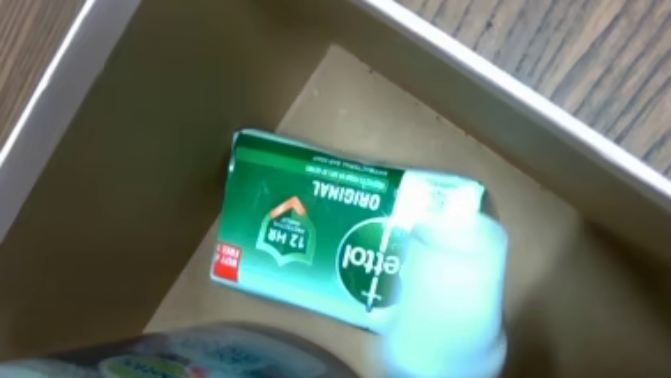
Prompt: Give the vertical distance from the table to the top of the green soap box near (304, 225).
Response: ~31mm

